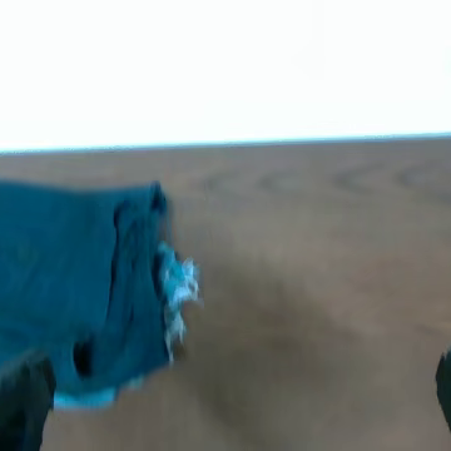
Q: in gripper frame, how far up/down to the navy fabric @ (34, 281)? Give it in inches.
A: down 6.3
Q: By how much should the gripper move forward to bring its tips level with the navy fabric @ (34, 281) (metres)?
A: 0.274
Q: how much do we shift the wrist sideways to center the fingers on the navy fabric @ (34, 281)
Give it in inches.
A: left 8.5
